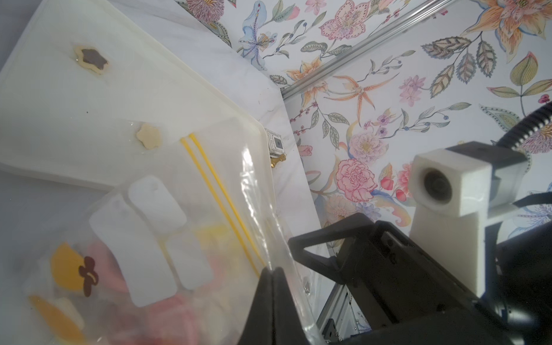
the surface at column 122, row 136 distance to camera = 228 mm
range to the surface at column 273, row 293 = 77 mm
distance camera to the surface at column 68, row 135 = 188 mm
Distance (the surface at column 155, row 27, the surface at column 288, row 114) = 606 mm
